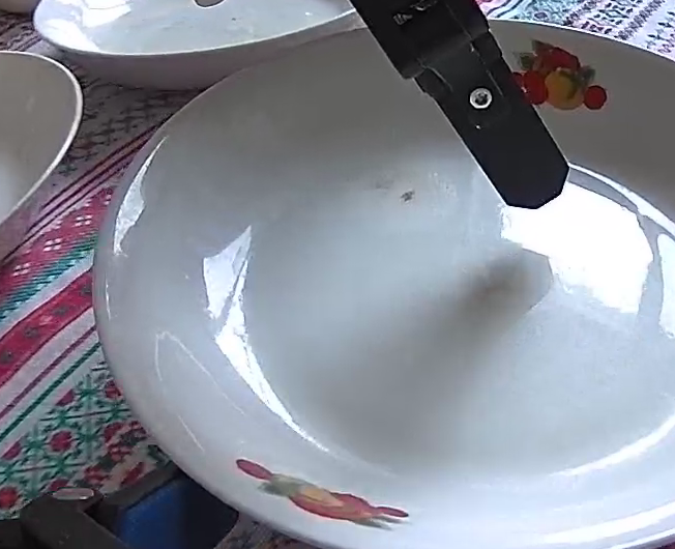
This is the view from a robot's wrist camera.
**Please verify whether the lens is less than 0.1 meters from the spot at column 334, row 369.**
No

**Next, the distance between the spot at column 500, row 28 and the spot at column 550, row 344. I need it in m.**
Approx. 0.102 meters

**How far does the spot at column 534, row 89 sit from the spot at column 263, row 11, in m?**
Approx. 0.219 meters

**Going by depth from the camera, is the spot at column 78, row 349 the nearer one relative to the spot at column 634, row 29?**
Yes

**If you measured from the camera, would the spot at column 550, row 344 or the spot at column 263, row 11 be closer?**
The spot at column 550, row 344

**What depth would a depth sensor at the camera report for the spot at column 534, row 89, in m?**
Approx. 0.217 meters

**Work out how far the spot at column 500, row 28 is from the camera's viewpoint. I need it in m.**
Approx. 0.217 meters

